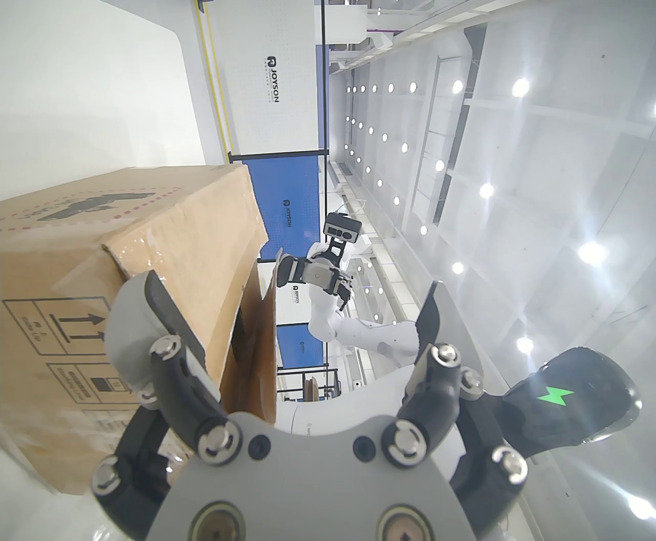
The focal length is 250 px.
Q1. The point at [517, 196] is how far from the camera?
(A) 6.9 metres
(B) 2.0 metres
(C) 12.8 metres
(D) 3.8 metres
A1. (D) 3.8 metres

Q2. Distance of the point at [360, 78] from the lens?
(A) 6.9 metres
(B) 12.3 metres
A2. (A) 6.9 metres

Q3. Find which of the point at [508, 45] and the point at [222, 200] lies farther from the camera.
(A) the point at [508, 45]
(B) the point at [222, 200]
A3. (A) the point at [508, 45]

